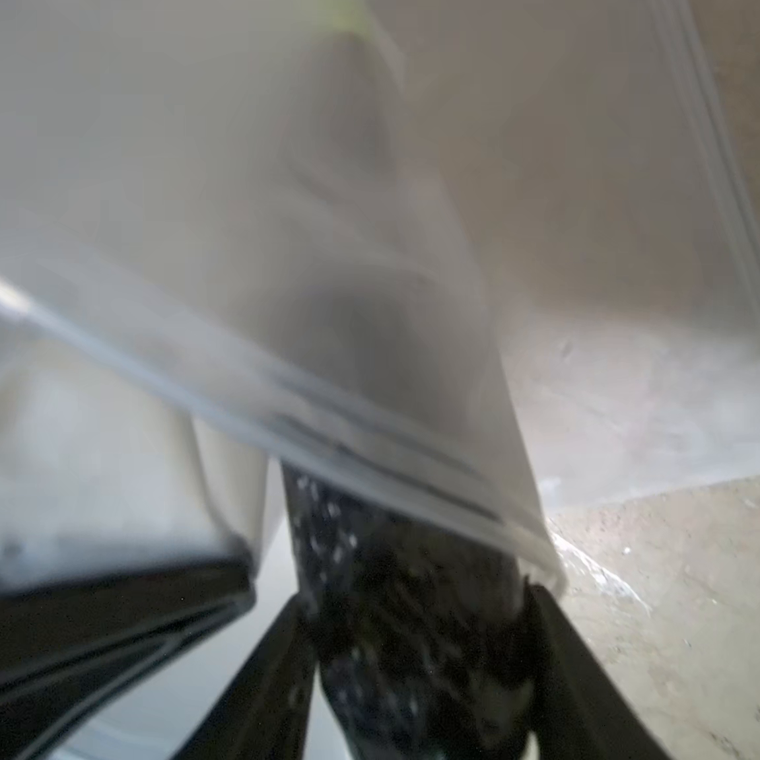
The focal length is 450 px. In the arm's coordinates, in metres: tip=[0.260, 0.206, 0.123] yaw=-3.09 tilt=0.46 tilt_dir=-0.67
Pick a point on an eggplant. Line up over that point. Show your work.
Eggplant: at (401, 667)
Where the gripper would land: (416, 616)
Offset right in the image ~ 0.004 m
Offset up in the image ~ 0.007 m (measured in the arm's xy plane; from this camera angle, the point appears below the landing spot)
Image right, in the arm's axes = (cos(yaw), sin(yaw)) = (cos(-3.09), sin(-3.09)) = (-0.999, -0.052)
Image up, in the arm's axes = (-sin(yaw), cos(yaw)) = (0.052, -0.999)
Move = offset right * image right + offset up * image up = 0.004 * (-0.999, -0.052) + 0.007 * (0.052, -0.999) = (-0.004, -0.007) m
New position = tip + move = (0.260, 0.206) + (-0.004, -0.007) = (0.256, 0.199) m
Distance to move = sqrt((-0.004)**2 + (-0.007)**2) = 0.008 m
Lined up before the move (within 0.02 m)? 0.008 < 0.02, so yes
